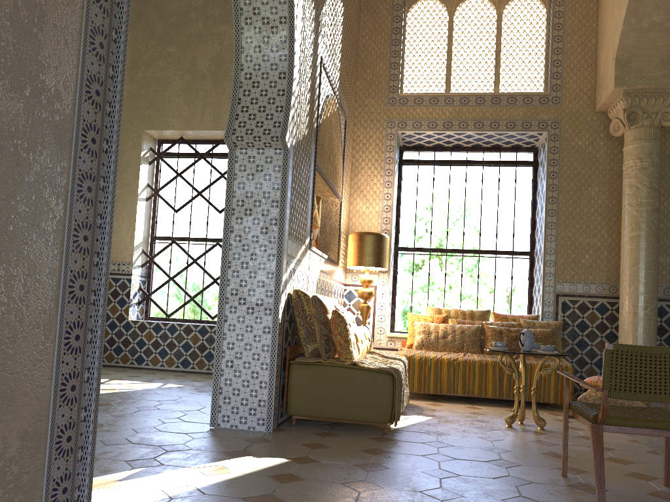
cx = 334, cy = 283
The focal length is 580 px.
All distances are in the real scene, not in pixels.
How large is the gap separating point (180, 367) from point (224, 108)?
5.36 meters

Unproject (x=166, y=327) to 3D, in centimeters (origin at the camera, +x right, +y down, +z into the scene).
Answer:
(-343, 89, 1178)

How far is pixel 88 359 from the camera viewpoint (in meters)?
2.84

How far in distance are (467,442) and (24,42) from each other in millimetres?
5523

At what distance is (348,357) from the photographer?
6.63 metres

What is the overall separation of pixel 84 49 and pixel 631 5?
366 inches

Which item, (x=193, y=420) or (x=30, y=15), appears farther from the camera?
(x=193, y=420)

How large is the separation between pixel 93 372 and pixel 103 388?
6.49 m

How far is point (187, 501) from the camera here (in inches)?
152

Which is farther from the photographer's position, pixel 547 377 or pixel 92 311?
pixel 547 377

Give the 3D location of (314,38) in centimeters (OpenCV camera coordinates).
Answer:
(-27, -318, 753)

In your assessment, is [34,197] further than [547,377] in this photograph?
No

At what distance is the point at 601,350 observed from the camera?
1044 cm

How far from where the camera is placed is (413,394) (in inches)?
402

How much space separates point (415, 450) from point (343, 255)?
5.59 m

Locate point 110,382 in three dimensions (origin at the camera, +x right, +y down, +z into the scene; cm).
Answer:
(-371, 164, 960)

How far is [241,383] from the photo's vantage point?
6.30m

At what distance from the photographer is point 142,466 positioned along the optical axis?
4.66m

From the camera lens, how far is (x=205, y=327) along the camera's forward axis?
11.7m

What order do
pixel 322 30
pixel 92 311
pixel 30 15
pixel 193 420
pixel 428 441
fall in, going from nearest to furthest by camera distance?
pixel 30 15 → pixel 92 311 → pixel 428 441 → pixel 193 420 → pixel 322 30

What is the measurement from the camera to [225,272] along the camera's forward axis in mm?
6394

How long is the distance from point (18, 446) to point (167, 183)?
10648 mm

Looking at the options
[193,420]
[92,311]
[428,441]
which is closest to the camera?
[92,311]
